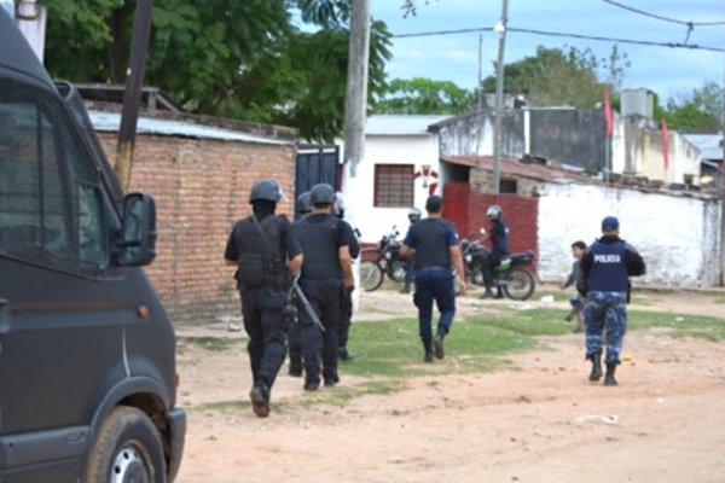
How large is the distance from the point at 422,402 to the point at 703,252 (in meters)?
26.1

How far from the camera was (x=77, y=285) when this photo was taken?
6762mm

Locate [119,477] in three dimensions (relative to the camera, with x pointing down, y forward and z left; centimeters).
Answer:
(114, 709, 117)

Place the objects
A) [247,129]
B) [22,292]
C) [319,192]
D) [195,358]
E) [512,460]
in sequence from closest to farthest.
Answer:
[22,292], [512,460], [319,192], [195,358], [247,129]

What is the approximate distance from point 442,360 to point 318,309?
384 centimetres

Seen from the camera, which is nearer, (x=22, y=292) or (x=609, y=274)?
(x=22, y=292)

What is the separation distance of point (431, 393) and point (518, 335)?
7.36 m

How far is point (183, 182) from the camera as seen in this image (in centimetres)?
1917

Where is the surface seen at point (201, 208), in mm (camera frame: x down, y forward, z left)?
(-444, 19672, 2156)

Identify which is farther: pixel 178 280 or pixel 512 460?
pixel 178 280

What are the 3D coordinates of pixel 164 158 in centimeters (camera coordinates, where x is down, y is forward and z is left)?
(-105, 1869, 251)

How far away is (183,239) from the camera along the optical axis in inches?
760

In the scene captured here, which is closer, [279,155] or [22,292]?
[22,292]

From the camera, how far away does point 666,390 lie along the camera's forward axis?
51.0ft

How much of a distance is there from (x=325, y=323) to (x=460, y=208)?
89.5ft

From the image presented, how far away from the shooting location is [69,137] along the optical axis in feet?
22.5

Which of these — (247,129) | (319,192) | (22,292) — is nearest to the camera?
(22,292)

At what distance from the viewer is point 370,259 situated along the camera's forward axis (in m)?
30.5

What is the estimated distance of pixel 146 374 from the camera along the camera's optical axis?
7375 mm

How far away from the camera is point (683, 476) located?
10.3 m

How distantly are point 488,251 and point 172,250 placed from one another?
11643mm

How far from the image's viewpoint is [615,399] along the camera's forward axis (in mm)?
14609

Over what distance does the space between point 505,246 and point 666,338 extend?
7025mm
